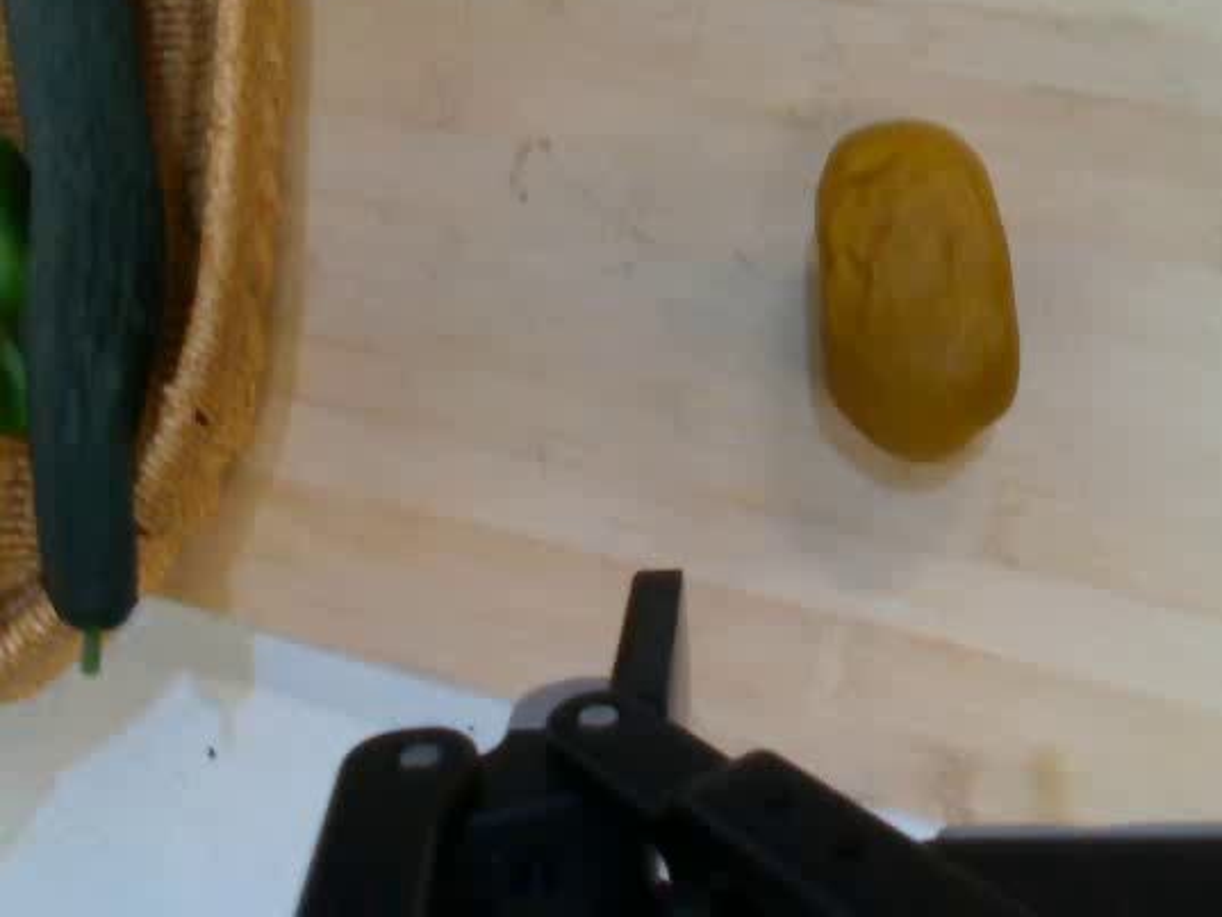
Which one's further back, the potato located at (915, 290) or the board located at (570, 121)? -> board
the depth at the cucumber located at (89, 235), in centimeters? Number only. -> 38.8
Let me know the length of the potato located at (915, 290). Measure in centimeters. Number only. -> 9.3
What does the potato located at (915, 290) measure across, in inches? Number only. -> 2.0
